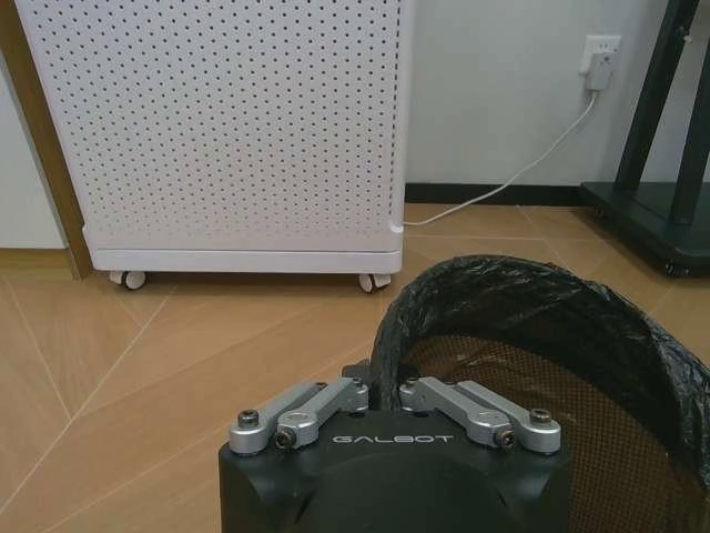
Next: the surface at [517, 218] or the surface at [215, 370], which is closer to the camera?
surface at [215, 370]
I need to know which is nearer the camera, the surface at [261, 254] or the surface at [559, 227].
surface at [261, 254]
camera-to-surface at [547, 249] minus camera-to-surface at [113, 42] (m)? Just the number.
0.397
Depth reading at the surface at [624, 23] (m)? Just the number.
1.023
Kindly provide the distance between the surface at [261, 254] and the surface at [113, 42]. Answer in m. Just the number.
0.371
If you measured straight from the surface at [517, 218] to the surface at [624, 23] with a ruler, what would you get (m)? Just the number.
0.506
